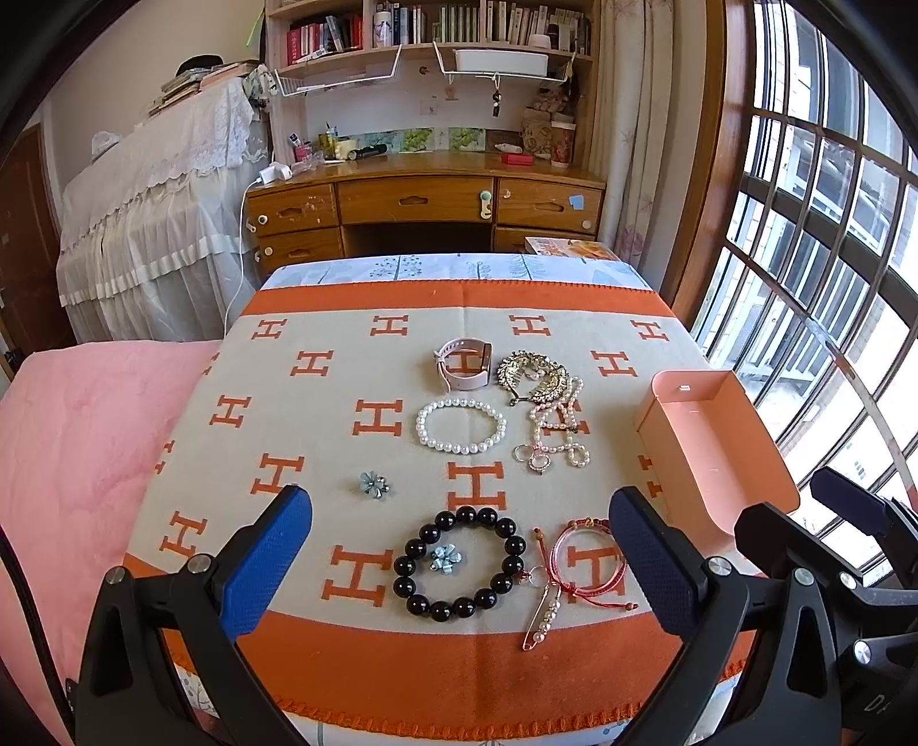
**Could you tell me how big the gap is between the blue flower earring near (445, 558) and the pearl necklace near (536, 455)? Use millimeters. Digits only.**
96

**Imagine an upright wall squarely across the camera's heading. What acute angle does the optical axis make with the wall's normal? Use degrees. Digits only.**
43

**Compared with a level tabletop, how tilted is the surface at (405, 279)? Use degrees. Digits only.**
0

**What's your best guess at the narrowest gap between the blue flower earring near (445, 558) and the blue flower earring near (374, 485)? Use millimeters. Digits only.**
66

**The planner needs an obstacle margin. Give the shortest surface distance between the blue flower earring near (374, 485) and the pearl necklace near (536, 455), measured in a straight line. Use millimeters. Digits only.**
109

